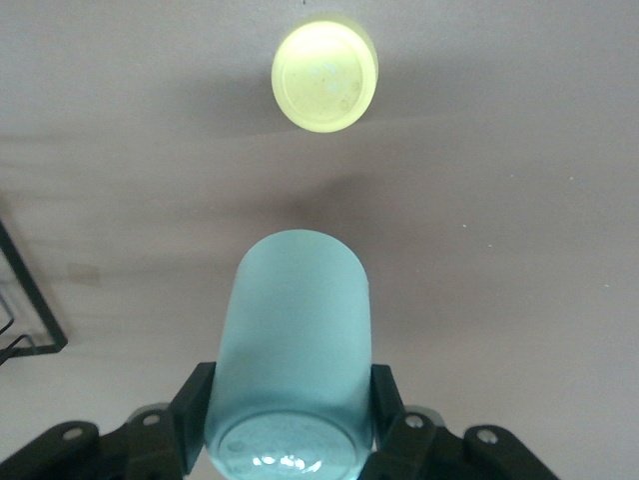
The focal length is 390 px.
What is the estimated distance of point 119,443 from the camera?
110 mm

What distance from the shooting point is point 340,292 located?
16.4 centimetres

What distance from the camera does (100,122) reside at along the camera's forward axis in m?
0.300

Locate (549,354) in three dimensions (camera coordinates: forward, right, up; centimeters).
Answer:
(39.8, 23.6, -11.7)

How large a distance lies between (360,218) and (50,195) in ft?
0.876

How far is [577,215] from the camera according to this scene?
0.328 m

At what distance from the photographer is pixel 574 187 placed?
317mm

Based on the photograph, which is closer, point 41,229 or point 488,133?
point 488,133

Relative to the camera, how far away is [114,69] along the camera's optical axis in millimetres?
283

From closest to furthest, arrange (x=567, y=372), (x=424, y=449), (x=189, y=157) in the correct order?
1. (x=424, y=449)
2. (x=189, y=157)
3. (x=567, y=372)

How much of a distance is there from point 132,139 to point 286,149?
4.83 inches

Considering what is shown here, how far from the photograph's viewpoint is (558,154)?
30.5cm

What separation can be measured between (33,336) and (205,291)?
195 millimetres

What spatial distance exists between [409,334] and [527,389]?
0.157 metres

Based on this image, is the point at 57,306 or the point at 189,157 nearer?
the point at 189,157

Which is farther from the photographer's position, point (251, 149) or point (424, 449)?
point (251, 149)

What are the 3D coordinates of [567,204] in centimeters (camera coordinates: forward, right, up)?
(32.4, 20.7, 3.1)

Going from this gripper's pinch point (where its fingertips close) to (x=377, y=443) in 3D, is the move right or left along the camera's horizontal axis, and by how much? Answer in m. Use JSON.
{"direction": "right", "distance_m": 0.029}

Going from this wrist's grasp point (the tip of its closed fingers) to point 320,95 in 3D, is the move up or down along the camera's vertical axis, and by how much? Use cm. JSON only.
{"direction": "up", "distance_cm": 13.9}

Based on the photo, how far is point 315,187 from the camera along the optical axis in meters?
0.322

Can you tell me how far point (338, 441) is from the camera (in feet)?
0.404

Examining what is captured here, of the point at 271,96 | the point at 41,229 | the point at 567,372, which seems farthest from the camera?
the point at 567,372

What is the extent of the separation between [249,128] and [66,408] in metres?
0.400

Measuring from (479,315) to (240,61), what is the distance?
310mm

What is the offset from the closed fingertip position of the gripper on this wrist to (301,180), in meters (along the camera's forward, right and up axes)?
(0.155, -0.007, 0.110)

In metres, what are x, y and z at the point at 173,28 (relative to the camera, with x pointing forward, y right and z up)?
(0.270, -0.105, 0.150)

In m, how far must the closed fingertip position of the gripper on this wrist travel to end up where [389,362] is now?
0.265
